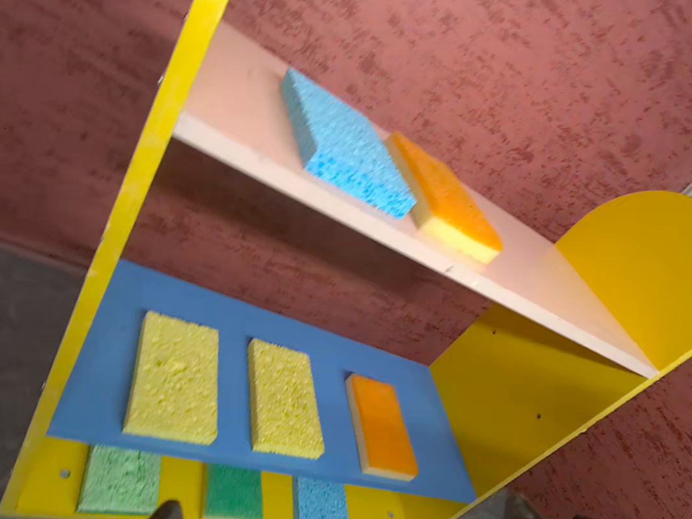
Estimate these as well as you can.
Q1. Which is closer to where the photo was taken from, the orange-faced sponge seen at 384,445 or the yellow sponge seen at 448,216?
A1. the yellow sponge

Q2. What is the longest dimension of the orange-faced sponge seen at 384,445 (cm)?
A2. 11.5 cm

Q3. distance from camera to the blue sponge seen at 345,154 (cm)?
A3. 26.2 cm

